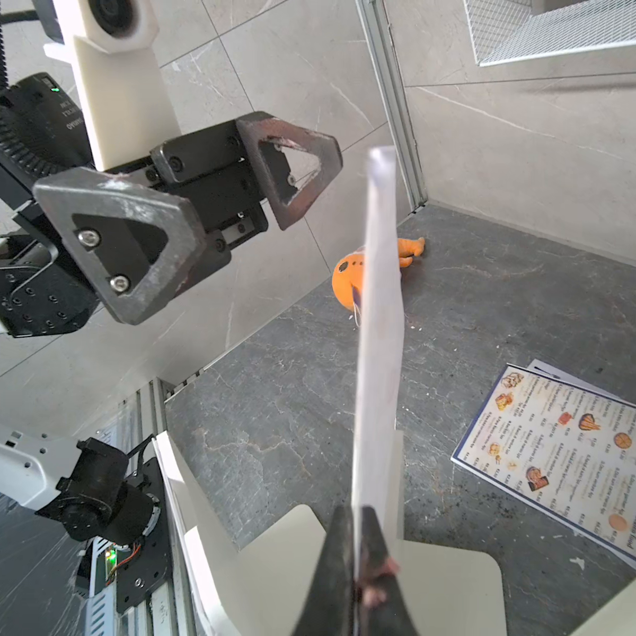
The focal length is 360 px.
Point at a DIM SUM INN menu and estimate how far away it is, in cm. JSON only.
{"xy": [602, 462], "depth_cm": 35.6}
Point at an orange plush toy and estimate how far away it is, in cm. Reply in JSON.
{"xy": [348, 274], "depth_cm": 59.4}
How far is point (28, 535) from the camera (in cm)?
58.8
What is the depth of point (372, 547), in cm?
7.2
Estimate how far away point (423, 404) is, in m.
0.48
